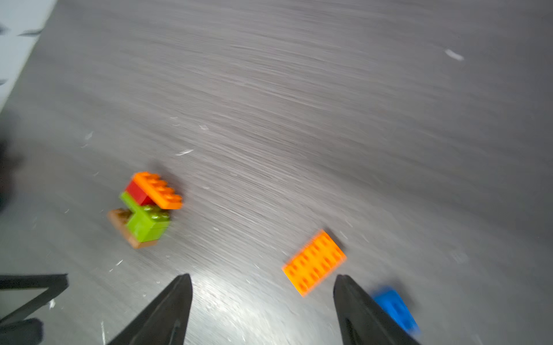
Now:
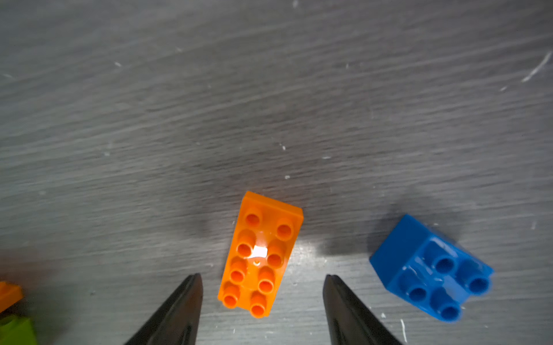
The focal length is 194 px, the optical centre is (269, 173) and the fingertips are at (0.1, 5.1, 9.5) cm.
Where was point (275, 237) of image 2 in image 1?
[330, 257]
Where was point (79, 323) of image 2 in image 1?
[194, 240]
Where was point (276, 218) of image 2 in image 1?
[331, 250]
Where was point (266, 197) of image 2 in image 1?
[331, 239]
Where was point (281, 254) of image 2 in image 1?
[327, 267]
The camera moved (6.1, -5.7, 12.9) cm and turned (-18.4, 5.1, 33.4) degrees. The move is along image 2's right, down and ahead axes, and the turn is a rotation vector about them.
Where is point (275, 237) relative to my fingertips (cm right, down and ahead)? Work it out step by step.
Match in image 1: (330, 257)
Lens distortion: small, but non-square pixels can throw off triangulation
Depth by eye: about 9.8 cm
Right of the camera: about 0.3 cm
Down from the camera: about 3.0 cm
Offset = (right, down, depth) - fingertips = (0.3, 3.0, 9.8) - (0.1, 5.1, 9.5) = (0.2, -2.1, 0.3) cm
Is that point where the fingertips would close? maybe
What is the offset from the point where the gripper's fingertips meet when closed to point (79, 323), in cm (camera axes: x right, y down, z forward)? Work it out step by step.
Match in image 1: (194, 240)
Lens distortion: small
Corrected for the turn = (194, 240) rotated by (18.4, -5.1, -33.4) degrees = (212, 212)
Shift in x = 212 - 79 = 133 px
Pixels from centre = 212 - 269 = -57 px
Depth = (focal length * move right - pixels from centre * move ahead) / shift = (194 * 6.1 - (-57) * 12.9) / 133 = (1183.4 - (-735.3)) / 133 = 1918.7 / 133 = 14.4 cm
Right of the camera: about -14.1 cm
Down from the camera: about 10.4 cm
Offset = (right, down, depth) - fingertips = (-14.1, 10.4, 14.4) - (0.1, 5.1, 9.5) = (-14.2, 5.3, 4.9) cm
Is that point where the fingertips would close? no
